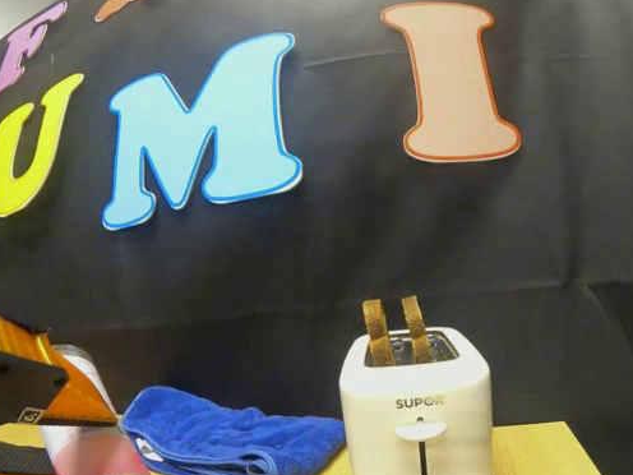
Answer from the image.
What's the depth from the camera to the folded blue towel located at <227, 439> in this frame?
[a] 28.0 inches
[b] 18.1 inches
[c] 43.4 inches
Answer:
[b]
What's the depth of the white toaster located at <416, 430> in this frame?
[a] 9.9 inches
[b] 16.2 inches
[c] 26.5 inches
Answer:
[a]
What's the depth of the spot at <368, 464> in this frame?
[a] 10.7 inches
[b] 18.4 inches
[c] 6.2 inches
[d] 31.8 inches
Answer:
[a]
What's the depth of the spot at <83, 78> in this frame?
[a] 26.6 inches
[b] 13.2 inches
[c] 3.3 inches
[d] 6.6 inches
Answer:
[a]
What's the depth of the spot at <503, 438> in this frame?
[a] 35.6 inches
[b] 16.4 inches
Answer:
[b]
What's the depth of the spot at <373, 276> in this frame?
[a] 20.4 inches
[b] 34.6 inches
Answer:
[a]
